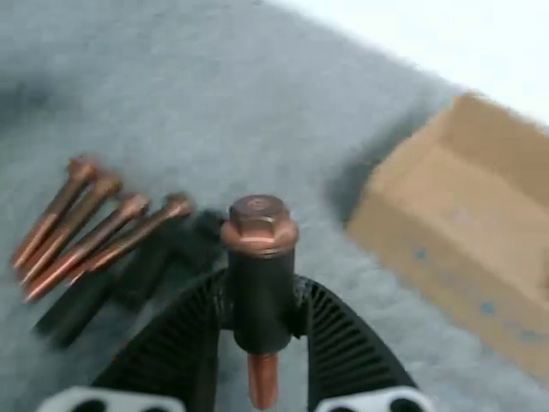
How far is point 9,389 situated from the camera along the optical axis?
16.9cm

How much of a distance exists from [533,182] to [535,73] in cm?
14.8

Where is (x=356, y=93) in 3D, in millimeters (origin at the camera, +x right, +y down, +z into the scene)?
(73, -116, 399)

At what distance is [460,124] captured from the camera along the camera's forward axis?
320 millimetres

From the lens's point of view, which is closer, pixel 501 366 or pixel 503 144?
pixel 501 366

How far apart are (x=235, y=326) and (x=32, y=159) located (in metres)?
0.22

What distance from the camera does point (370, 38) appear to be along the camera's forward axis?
17.36 inches

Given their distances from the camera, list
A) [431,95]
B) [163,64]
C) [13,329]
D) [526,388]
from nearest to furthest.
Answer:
[13,329] < [526,388] < [163,64] < [431,95]

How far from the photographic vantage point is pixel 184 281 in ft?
0.72

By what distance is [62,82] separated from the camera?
32.3 cm

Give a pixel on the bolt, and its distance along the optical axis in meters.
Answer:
(260, 226), 0.103 meters

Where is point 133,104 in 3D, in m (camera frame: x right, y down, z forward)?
(-0.125, -0.084, 0.320)

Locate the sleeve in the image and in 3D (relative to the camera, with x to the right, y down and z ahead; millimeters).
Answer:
[260,295], at (-7, 25, 108)

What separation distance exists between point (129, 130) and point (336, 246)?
0.18 meters

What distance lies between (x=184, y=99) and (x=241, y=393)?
0.25 m

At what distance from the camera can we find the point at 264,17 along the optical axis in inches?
18.83

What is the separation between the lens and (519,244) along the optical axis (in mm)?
292

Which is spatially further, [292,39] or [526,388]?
[292,39]

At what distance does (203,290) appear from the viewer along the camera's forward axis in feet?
0.36
